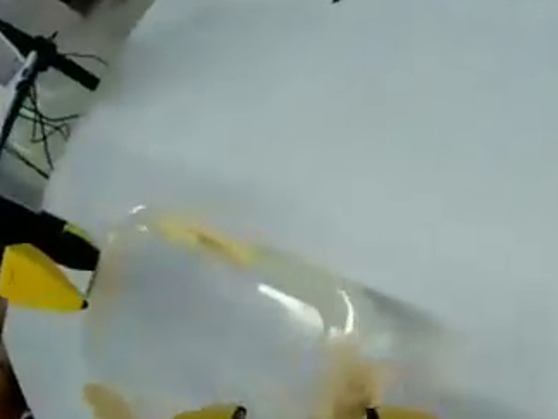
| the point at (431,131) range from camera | 20.5 centimeters |
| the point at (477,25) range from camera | 21.4 centimeters |
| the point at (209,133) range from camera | 32.5 centimeters |
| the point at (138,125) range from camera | 42.0 centimeters |
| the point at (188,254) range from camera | 27.8 centimeters |
